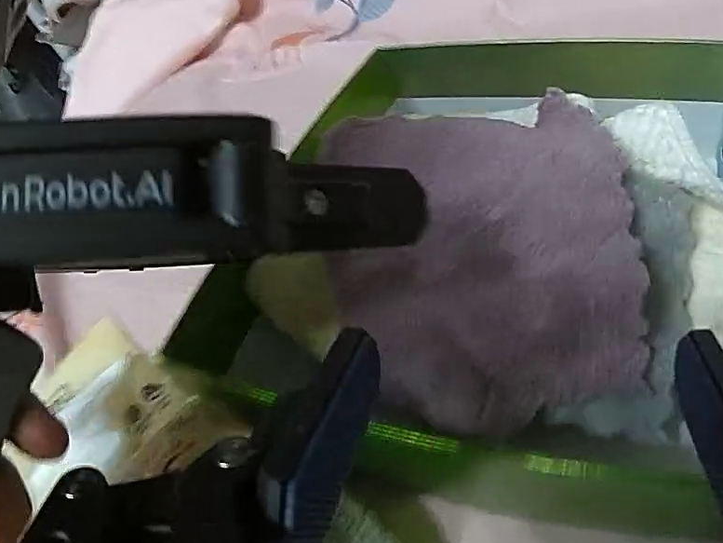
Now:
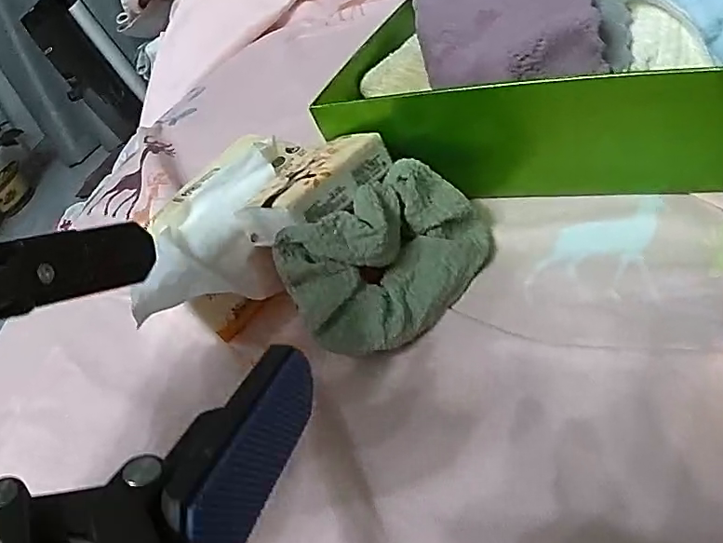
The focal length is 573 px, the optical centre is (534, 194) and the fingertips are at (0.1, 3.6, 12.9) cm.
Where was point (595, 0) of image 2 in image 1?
[634, 206]
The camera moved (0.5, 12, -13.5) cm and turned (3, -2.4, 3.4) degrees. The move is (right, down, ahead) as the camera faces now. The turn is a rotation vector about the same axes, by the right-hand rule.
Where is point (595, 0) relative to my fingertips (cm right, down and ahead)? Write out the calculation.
Match in image 1: (634, 206)
Lens distortion: small
Corrected for the turn = (634, 206) rotated by (-3, 2.4, -3.4) degrees = (661, 230)
Shift in y = 230 - 0 = 230 px
Pixels from centre = 230 - 194 = 36 px
Depth = (focal length * move down - pixels from centre * move ahead) / shift = (573 * 12 - 36 * (-13.5)) / 230 = (6876 - (-486)) / 230 = 7362 / 230 = 32.0 cm
Right of the camera: about 3.6 cm
Down from the camera: about -11.3 cm
Offset = (right, down, depth) - fingertips = (3.6, -11.3, 32.0) - (0.1, 3.6, 12.9) = (3.5, -14.9, 19.1) cm
Between the fingers? no
